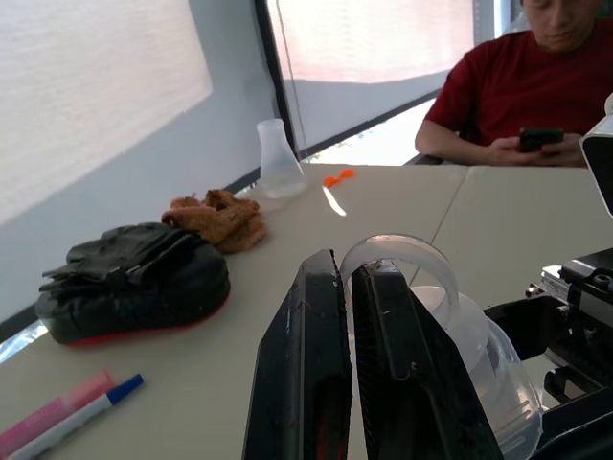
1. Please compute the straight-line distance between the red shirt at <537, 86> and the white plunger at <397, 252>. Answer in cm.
110.7 cm
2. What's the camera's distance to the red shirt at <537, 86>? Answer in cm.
96.1 cm
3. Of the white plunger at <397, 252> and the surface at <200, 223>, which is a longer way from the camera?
the surface at <200, 223>
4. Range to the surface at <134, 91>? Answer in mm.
779 mm
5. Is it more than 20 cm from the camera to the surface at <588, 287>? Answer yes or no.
no
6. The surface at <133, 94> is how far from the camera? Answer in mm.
778 mm
